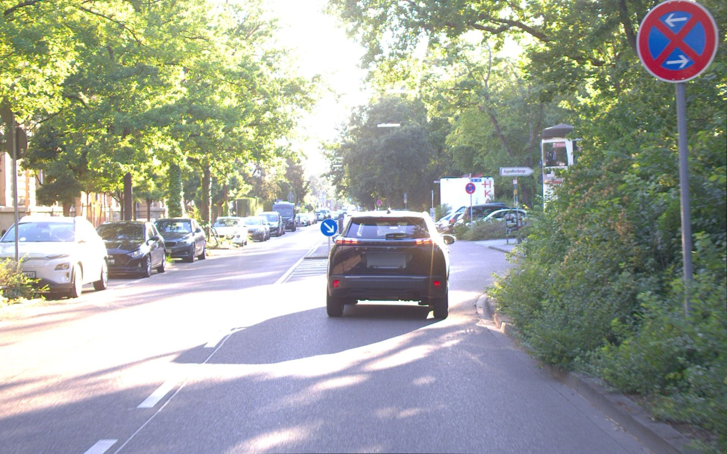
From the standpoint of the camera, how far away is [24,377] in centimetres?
1225

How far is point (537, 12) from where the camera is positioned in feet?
107

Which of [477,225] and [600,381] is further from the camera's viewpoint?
[477,225]

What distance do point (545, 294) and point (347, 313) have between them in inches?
167

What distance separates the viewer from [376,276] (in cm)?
1773

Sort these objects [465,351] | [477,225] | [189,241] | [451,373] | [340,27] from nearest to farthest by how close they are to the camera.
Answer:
[451,373]
[465,351]
[340,27]
[189,241]
[477,225]

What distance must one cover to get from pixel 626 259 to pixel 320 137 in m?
45.2

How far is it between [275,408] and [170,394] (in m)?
1.31

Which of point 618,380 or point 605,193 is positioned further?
point 605,193

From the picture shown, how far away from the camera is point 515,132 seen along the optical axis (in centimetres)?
6913

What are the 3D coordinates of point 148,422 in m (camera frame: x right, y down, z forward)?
(-1.53, 1.43, 9.31)

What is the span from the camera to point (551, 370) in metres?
12.5

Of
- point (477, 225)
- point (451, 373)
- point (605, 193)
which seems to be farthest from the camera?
point (477, 225)

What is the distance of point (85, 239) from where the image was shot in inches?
995

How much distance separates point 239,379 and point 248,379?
0.09 m

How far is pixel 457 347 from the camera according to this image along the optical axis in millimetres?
14774

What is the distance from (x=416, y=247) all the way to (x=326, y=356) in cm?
446

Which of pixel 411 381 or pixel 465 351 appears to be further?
pixel 465 351

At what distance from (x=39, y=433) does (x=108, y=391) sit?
2073 mm

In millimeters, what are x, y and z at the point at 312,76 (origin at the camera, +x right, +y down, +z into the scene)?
(-2099, -6342, 56717)

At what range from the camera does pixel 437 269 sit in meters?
17.8

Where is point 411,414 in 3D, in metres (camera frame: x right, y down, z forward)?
(0.39, 1.46, 9.98)

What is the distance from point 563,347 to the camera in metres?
11.8
